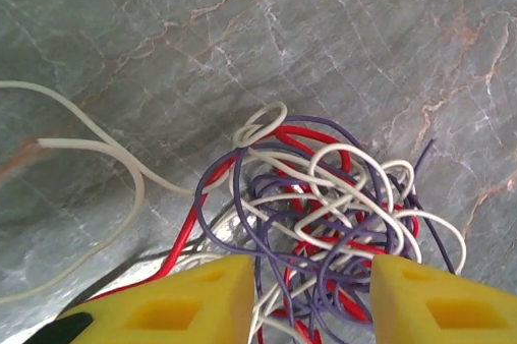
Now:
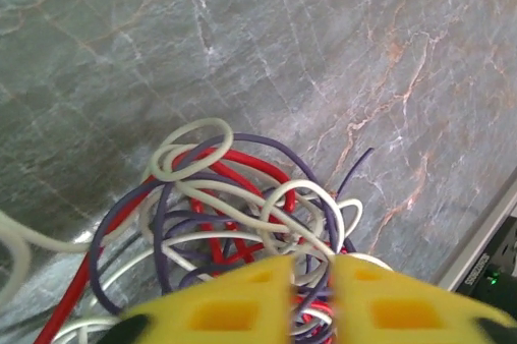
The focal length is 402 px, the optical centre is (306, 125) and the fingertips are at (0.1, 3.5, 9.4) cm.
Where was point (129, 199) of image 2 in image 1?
[222, 163]
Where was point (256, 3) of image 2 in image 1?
[319, 10]
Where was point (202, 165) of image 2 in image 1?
[261, 134]
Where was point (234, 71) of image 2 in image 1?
[305, 67]
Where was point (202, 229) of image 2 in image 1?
[285, 190]
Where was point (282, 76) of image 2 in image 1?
[349, 67]
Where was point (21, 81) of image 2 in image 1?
[156, 86]
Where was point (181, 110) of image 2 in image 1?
[265, 100]
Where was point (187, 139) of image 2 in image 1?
[264, 120]
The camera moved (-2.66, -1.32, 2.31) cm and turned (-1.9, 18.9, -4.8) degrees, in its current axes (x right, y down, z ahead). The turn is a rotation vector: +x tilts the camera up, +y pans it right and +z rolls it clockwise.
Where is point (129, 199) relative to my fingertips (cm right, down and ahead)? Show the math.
In image 1: (222, 163)
Lens distortion: small
With the camera's turn undone = (222, 163) rotated by (1.9, -18.9, 4.8) degrees = (65, 140)
Disparity in x = 65 - 129 = -64 px
Pixels from centre = 65 - 306 = -241 px
Depth = (focal length * move right - pixels from centre * move ahead) / disparity = (402 * (-2.66) - (-241) * 2.31) / (-64) = (-1069.32 - (-556.71)) / (-64) = -512.61 / (-64) = 8.0 cm
Right of the camera = (x - centre x) * depth / focal length = (129 - 306) * 8.0 / 402 = -3.5 cm
Down from the camera = (y - centre y) * depth / focal length = (199 - 125) * 8.0 / 402 = 1.5 cm
From the fingertips = (right, down, depth) - fingertips = (-3.5, 1.5, 8.0) - (0.1, 3.5, 9.4) = (-3.6, -2.0, -1.4) cm
Between the fingers? no
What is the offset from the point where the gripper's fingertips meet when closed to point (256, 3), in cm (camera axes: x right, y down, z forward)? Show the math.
In image 1: (319, 10)
Lens distortion: small
With the camera's turn undone = (319, 10) rotated by (1.9, -18.9, 4.8) degrees = (193, -14)
Disparity in x = 193 - 256 = -63 px
Pixels from centre = 193 - 306 = -113 px
Depth = (focal length * move right - pixels from centre * move ahead) / disparity = (402 * (-2.66) - (-113) * 2.31) / (-63) = (-1069.32 - (-261.03)) / (-63) = -808.29 / (-63) = 12.8 cm
Right of the camera = (x - centre x) * depth / focal length = (256 - 306) * 12.8 / 402 = -1.6 cm
Down from the camera = (y - centre y) * depth / focal length = (3 - 125) * 12.8 / 402 = -3.9 cm
From the fingertips = (right, down, depth) - fingertips = (-1.6, -3.9, 12.8) - (0.1, 3.5, 9.4) = (-1.7, -7.4, 3.4) cm
Between the fingers? no
